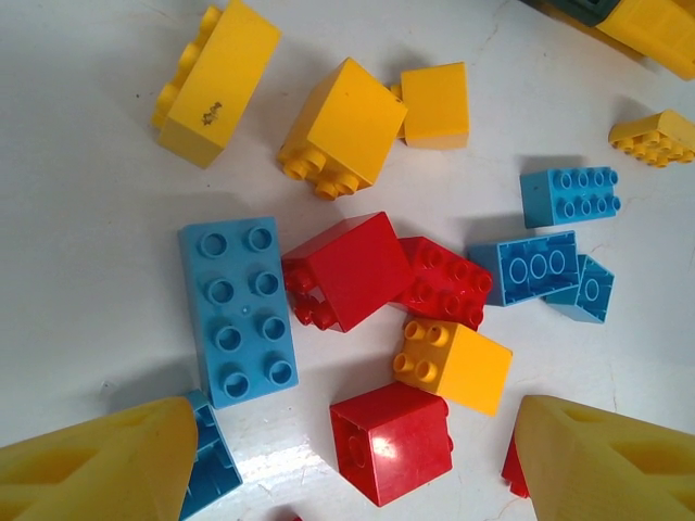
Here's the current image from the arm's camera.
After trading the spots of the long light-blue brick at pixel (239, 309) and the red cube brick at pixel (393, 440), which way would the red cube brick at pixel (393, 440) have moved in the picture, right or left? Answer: Left
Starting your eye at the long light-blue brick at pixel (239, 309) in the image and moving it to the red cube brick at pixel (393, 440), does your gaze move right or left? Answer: Right
